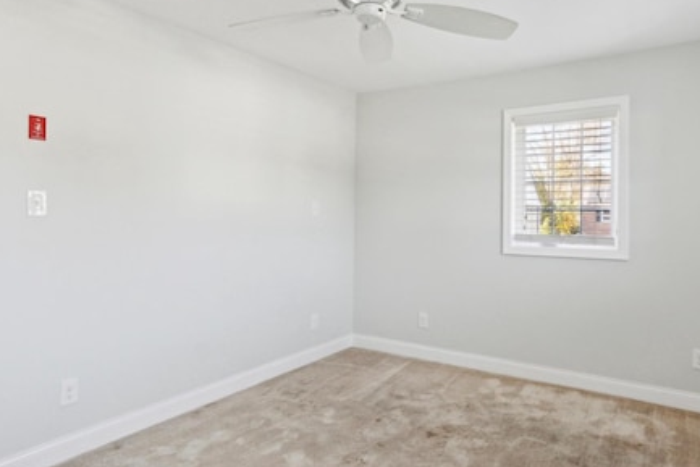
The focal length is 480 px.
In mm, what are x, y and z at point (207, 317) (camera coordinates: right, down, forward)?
(-924, 553, 3325)

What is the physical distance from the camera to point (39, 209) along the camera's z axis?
253 cm

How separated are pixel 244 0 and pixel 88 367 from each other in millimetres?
2132

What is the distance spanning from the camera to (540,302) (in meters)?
3.51

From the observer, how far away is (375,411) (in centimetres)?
309

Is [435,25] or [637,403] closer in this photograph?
[435,25]

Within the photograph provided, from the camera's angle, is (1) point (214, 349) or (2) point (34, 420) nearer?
(2) point (34, 420)

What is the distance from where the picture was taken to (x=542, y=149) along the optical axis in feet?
11.7

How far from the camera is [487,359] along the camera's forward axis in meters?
3.78

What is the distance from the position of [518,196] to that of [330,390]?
81.0 inches

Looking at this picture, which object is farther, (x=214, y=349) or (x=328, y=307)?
(x=328, y=307)

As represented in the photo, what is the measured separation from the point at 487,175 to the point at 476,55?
0.97m

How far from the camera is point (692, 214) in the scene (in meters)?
2.85

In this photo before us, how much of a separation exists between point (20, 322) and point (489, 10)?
9.31 ft

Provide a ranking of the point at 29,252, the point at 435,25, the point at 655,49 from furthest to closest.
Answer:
the point at 655,49 → the point at 29,252 → the point at 435,25

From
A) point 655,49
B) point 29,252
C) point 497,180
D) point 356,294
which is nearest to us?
point 29,252

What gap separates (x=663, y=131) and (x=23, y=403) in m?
3.96

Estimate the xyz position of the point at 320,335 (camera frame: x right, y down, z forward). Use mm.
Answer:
(-229, 877, 4222)

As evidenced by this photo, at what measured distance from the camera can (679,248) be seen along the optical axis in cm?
291

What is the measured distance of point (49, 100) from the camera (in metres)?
2.55

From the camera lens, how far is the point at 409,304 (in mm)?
4216

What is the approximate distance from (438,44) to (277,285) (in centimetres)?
213

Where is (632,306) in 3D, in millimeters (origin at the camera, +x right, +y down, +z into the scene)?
(1958, 502, 3104)
